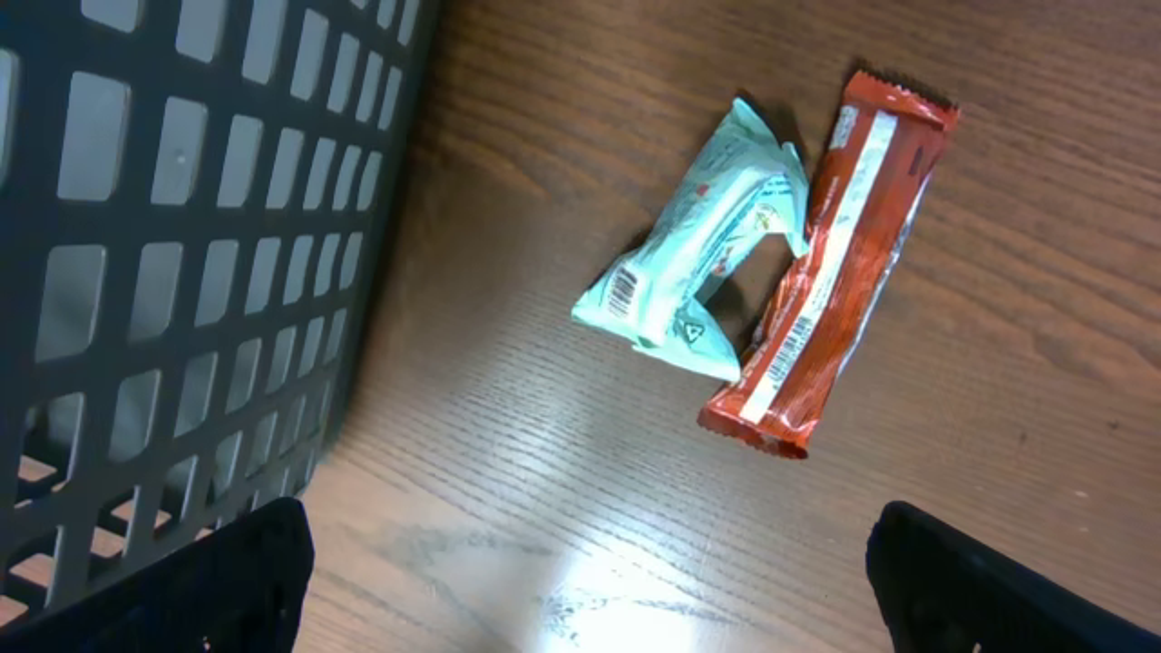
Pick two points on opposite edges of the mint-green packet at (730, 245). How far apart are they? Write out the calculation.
True span ≈ 10.8 cm
Endpoints: (646, 354), (799, 158)
Span in the image = sqrt((799 - 646)^2 + (354 - 158)^2) = 249 px
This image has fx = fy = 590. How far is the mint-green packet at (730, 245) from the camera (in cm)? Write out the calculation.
Distance from the camera = focal length * true span / span in the image = 590 * 10.8 / 249 = 25.6 cm
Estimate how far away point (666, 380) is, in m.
0.30
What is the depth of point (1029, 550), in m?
0.28
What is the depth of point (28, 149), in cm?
10.6
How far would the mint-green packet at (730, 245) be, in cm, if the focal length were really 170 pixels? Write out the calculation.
Distance from the camera = focal length * true span / span in the image = 170 * 10.8 / 249 = 7.4 cm
